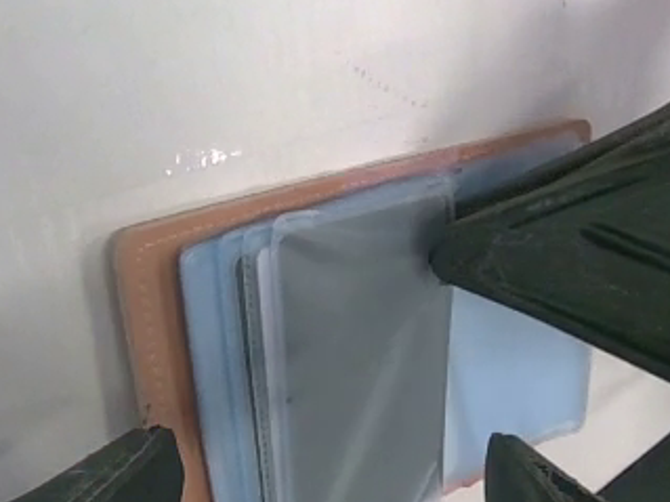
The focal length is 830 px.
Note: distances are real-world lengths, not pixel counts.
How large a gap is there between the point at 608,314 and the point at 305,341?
0.072 meters

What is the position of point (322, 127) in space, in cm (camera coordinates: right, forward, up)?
(-0.3, 18.7, 2.7)

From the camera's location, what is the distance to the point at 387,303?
7.86 inches

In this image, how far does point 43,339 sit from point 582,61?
6.83 inches

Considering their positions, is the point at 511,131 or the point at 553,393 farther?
the point at 553,393

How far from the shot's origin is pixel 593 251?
0.624ft

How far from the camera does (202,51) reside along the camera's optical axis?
16.4cm

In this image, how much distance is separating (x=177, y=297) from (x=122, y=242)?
1.5 centimetres

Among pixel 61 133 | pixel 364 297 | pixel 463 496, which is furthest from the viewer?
pixel 463 496

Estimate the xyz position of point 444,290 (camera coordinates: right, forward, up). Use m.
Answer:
(0.028, 0.213, -0.011)

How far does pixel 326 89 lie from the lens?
18.6 centimetres

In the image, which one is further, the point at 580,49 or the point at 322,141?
the point at 580,49

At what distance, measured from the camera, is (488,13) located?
216 millimetres

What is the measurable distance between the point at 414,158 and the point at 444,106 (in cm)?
1.6

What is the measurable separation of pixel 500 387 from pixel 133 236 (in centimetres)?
12.7

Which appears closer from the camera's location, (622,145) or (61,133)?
(61,133)

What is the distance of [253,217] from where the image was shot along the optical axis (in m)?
0.175

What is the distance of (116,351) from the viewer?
163mm

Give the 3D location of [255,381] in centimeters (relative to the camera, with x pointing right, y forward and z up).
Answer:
(-1.7, 17.7, -2.8)

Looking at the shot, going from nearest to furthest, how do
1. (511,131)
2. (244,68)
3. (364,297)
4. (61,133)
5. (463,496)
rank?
(61,133) → (244,68) → (364,297) → (511,131) → (463,496)

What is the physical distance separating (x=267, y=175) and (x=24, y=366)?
0.209 ft

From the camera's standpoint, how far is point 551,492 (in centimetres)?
10.4

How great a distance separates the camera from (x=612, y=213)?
18.7 centimetres
